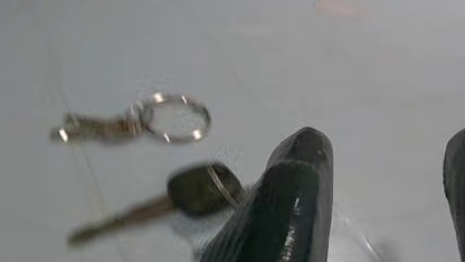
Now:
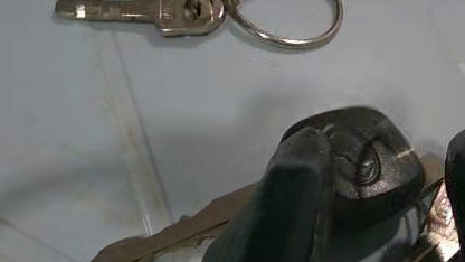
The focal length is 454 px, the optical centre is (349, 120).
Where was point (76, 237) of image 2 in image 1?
[64, 231]
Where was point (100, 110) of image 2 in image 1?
[75, 179]
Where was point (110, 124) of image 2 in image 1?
[80, 185]
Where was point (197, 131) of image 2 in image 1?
[126, 184]
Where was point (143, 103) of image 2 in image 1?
[97, 175]
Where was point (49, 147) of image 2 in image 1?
[50, 197]
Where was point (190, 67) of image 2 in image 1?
[122, 156]
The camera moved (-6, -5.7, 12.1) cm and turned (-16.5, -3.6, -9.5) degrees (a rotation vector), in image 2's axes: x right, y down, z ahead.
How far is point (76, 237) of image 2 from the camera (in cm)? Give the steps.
Match in image 1: (64, 231)
Lens distortion: small
Without the rotation = (64, 231) rotated by (16.5, 3.6, 9.5) degrees = (103, 53)
Disparity in y = 53 - 237 = -184 px
Pixels from centre = 53 - 120 = -67 px
Depth = (focal length · move down - pixels from centre · move ahead) / disparity = (454 · (-5.7) - (-67) · 12.1) / (-184) = (-2587.8 - (-810.7)) / (-184) = -1777.1 / (-184) = 9.7 cm
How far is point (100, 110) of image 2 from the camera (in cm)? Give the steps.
Match in image 1: (75, 179)
Lens distortion: small
Without the rotation = (75, 179) rotated by (16.5, 3.6, 9.5) degrees = (113, 5)
Disparity in y = 5 - 110 = -105 px
Pixels from centre = 5 - 120 = -115 px
Depth = (focal length · move down - pixels from centre · move ahead) / disparity = (454 · (-5.7) - (-115) · 12.1) / (-105) = (-2587.8 - (-1391.5)) / (-105) = -1196.3 / (-105) = 11.4 cm
